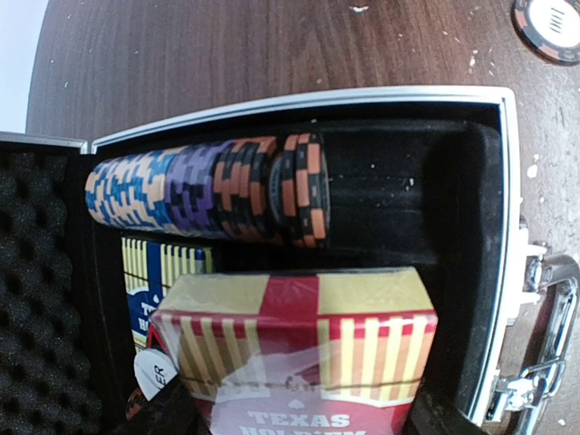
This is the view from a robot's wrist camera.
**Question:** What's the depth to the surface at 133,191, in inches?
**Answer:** About 5in.

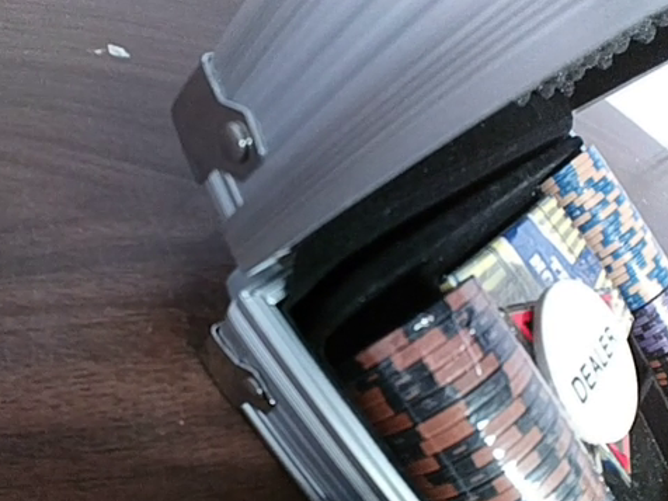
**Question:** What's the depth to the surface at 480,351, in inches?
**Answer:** About 3in.

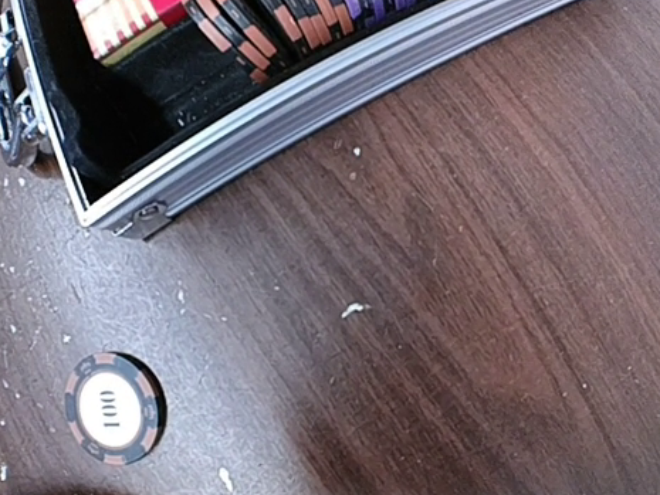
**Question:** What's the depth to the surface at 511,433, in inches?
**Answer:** About 5in.

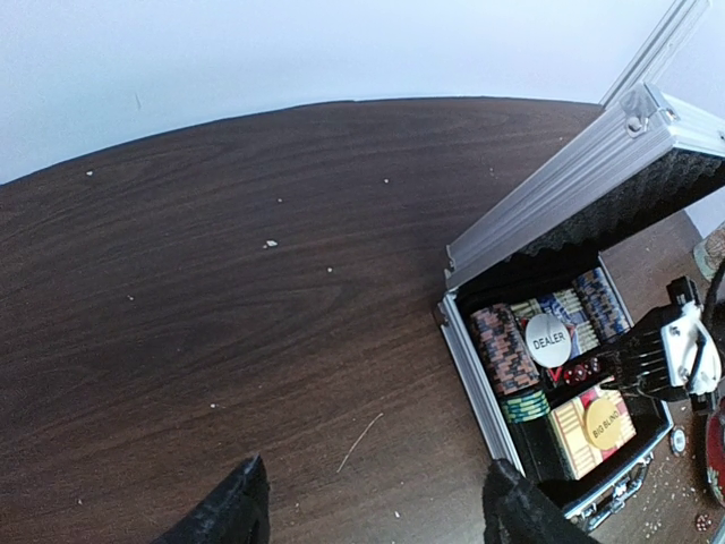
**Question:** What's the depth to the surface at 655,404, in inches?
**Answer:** About 12in.

